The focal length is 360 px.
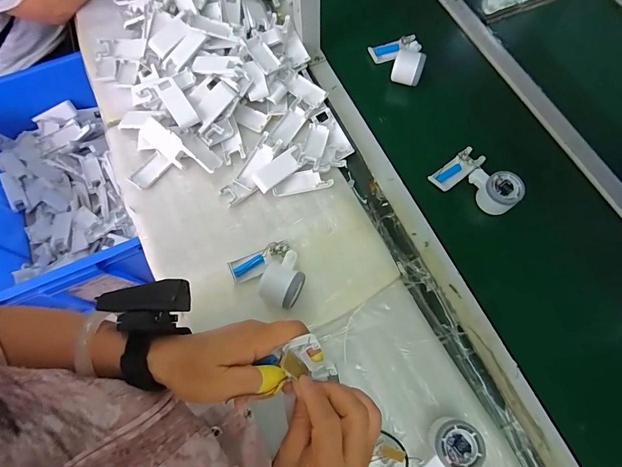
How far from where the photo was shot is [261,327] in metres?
0.296

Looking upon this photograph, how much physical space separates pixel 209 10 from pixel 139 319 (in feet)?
2.142

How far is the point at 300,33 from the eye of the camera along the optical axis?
703 mm

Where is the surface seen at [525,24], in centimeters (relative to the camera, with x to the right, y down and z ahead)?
(47.8, -46.6, 79.5)

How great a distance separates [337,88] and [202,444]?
640mm

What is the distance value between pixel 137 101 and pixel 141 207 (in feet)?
0.710

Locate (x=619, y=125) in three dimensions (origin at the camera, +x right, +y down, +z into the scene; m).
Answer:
(0.631, -0.221, 0.728)

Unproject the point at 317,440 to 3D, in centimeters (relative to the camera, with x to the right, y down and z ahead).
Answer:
(0.4, 14.8, 25.5)

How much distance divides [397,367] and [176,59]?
667 mm

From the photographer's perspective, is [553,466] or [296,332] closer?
[296,332]

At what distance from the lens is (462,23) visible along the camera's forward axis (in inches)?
30.82

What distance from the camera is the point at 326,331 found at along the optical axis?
0.539 meters

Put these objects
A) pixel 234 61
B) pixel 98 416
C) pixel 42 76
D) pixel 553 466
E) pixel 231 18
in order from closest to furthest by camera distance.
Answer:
pixel 98 416 → pixel 553 466 → pixel 234 61 → pixel 231 18 → pixel 42 76

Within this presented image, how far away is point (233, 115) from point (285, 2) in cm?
33.6

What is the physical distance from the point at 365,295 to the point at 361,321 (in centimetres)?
4.0

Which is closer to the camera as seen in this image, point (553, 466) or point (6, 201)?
point (553, 466)

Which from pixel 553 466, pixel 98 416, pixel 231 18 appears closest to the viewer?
pixel 98 416

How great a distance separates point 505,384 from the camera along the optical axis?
0.510 meters

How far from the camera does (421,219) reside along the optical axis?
1.989ft

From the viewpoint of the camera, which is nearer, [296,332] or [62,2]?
[296,332]

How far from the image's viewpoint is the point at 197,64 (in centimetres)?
66.7

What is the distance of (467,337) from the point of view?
1.749 ft

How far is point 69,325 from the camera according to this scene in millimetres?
318
